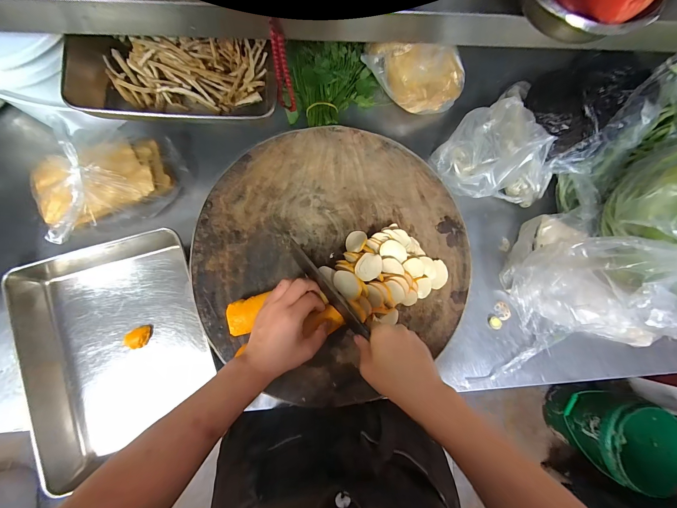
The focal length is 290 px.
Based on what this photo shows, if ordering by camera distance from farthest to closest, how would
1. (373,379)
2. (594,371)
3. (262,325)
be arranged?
(594,371)
(262,325)
(373,379)

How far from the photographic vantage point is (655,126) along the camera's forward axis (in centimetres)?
56.4

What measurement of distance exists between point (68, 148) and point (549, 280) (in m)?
0.746

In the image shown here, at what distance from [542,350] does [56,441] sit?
84.4 cm

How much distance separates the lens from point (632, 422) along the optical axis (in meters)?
1.079

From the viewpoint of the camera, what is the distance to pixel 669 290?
0.394m

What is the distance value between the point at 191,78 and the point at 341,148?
0.248 metres

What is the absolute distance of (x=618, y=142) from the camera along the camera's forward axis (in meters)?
0.562

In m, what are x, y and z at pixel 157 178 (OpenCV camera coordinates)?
(-0.320, -0.134, 0.520)

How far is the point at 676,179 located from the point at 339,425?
0.634m

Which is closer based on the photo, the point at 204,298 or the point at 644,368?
the point at 204,298

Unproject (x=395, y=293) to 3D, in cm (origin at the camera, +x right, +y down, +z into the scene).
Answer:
(8.9, 6.1, 45.7)

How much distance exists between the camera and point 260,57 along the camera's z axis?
1.505 feet

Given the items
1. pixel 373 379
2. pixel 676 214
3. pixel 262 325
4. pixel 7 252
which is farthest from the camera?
pixel 7 252

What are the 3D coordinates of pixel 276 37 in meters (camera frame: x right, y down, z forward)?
(-0.072, -0.250, 0.341)

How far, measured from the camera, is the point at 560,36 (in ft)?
1.057

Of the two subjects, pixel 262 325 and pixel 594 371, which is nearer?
pixel 262 325

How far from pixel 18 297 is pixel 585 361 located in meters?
1.005

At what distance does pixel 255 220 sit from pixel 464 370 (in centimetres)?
47.5

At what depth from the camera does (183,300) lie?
1.744ft

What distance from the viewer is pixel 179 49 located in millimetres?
417

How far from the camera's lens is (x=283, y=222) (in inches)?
19.21
